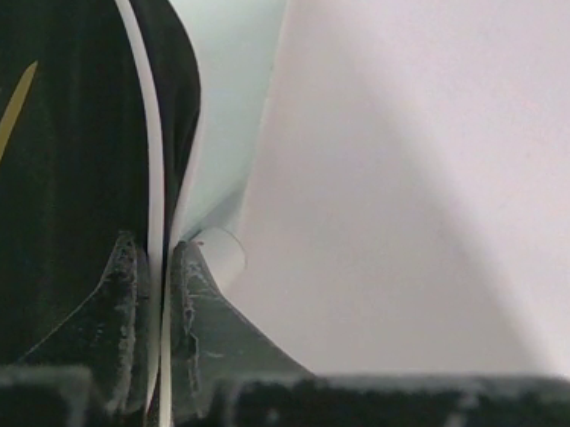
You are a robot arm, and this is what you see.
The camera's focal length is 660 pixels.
Answer this for the image: pixel (x=286, y=81) closer to the camera than pixel (x=52, y=23)?
Answer:
No.
Where along the depth axis is pixel (x=525, y=287), counting from the camera? No need to be exact. Tell me briefly.
Answer:
Around 717 millimeters.
How far is pixel (x=286, y=81) to pixel (x=72, y=268)? No need to be exact. Tell me briefly.
Answer:
roughly 598 millimeters
Estimate depth: pixel (x=323, y=275). No need to be exact. Tell me briefly.
Answer:
Close to 872 millimeters.
Of pixel (x=164, y=251) and pixel (x=397, y=78), is the latter farther from the camera?
Answer:
Yes.
What is the distance between the camera and pixel (x=72, y=268)? No need to be exact. Tell me briefly.
Answer:
142 millimeters from the camera.
How distant is pixel (x=323, y=275) from pixel (x=397, y=78)? No need to be exact. Tell me briefly.
Answer:
~313 millimeters
